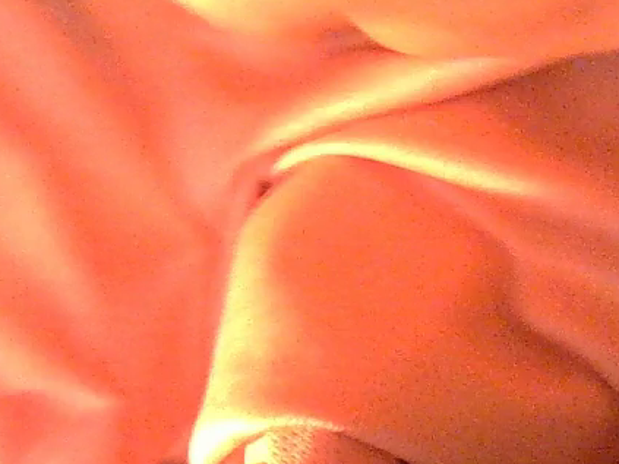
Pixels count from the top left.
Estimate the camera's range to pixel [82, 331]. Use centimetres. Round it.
Depth: 13 cm.
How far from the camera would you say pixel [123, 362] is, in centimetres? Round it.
About 13 cm.
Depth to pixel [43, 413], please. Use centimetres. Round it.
13 cm.
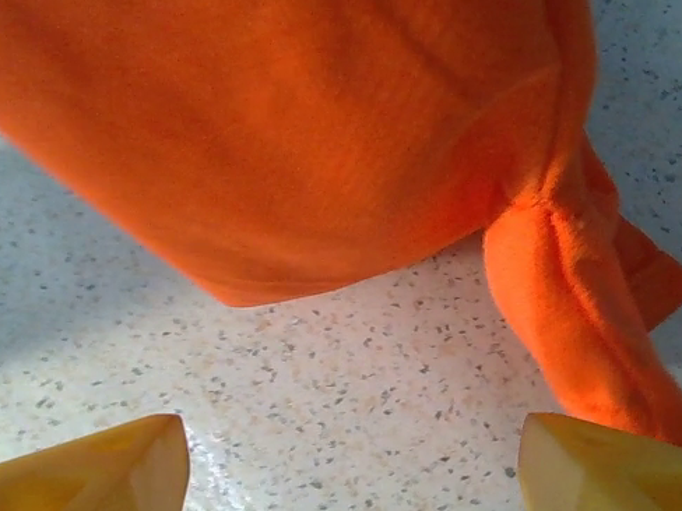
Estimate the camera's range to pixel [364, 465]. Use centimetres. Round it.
Depth: 20 cm.
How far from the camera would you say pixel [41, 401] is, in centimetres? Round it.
About 24 cm.
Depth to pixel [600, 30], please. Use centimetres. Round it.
23 cm.
